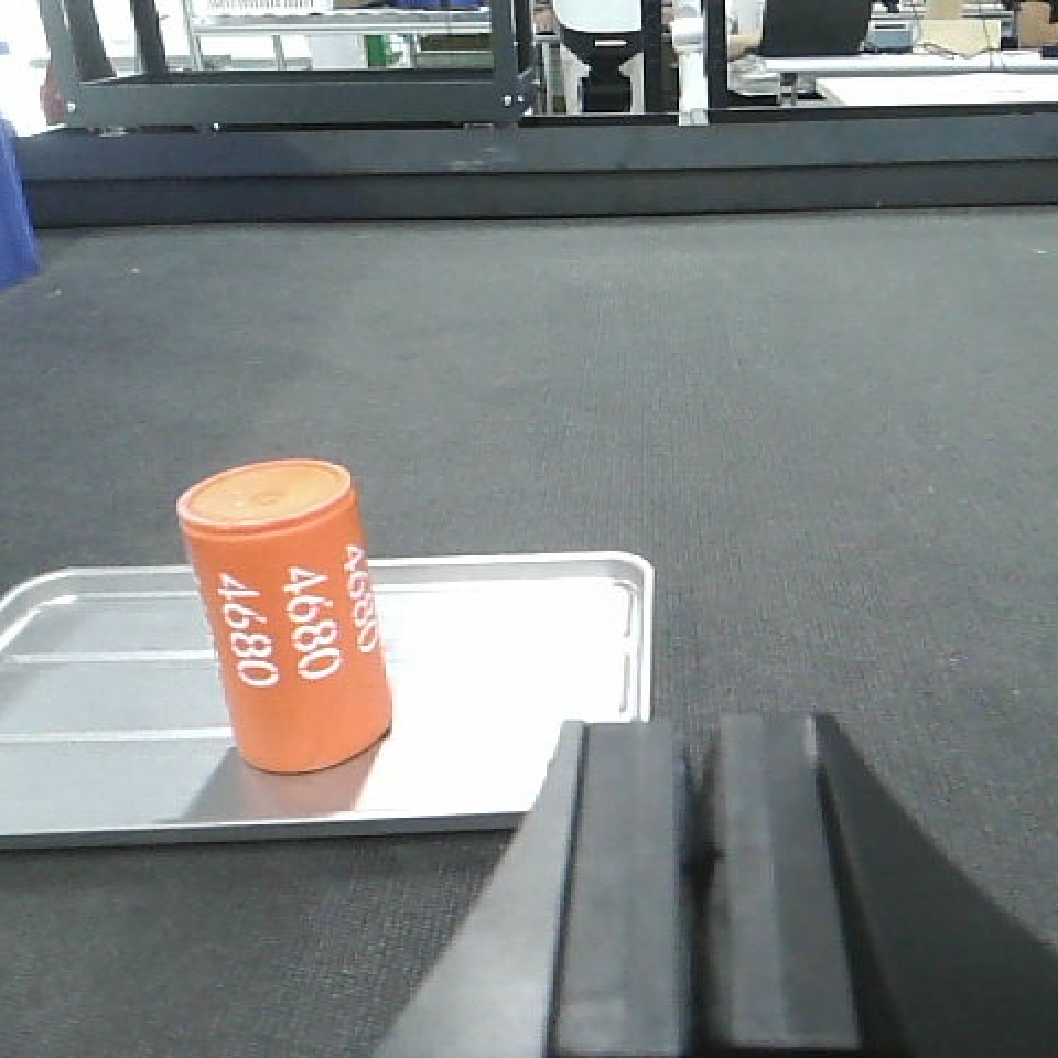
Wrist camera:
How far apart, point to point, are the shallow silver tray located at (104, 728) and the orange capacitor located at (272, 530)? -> approx 105 mm
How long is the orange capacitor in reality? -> Roughly 89 mm at its longest.
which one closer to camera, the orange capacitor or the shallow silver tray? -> The orange capacitor, by the look of it.
